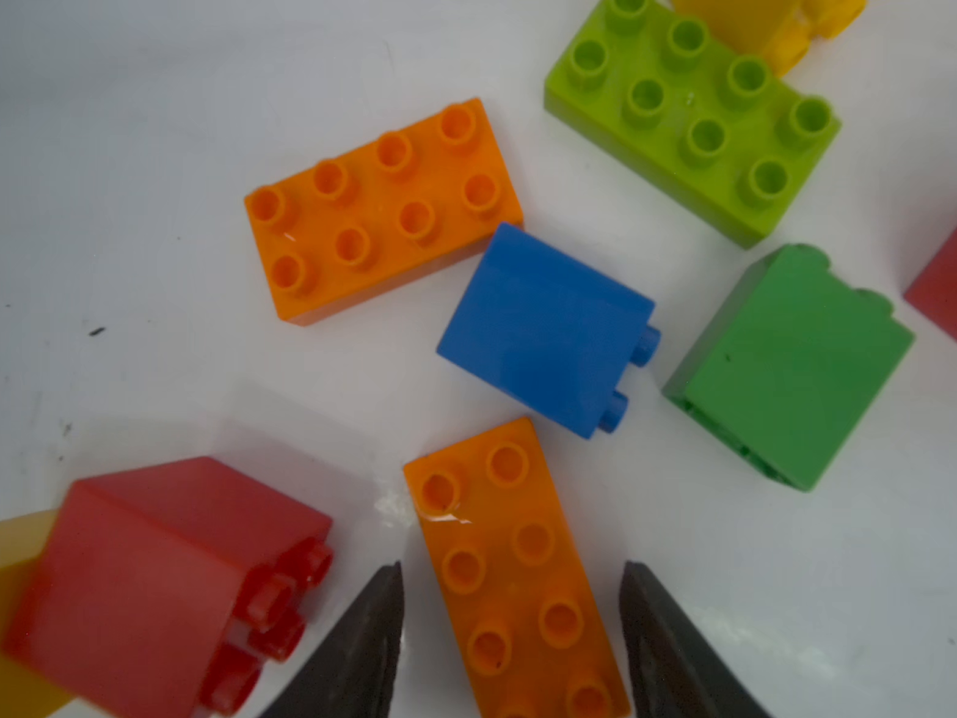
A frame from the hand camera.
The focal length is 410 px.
Pulling the green brick at (687, 108) to centre it in the picture: is the trailing edge its left or right side?
Answer: right
Suppose a camera move to centre the green brick at (687, 108) is too small. Which side of centre will the green brick at (687, 108) still be on, right or left?
Answer: right
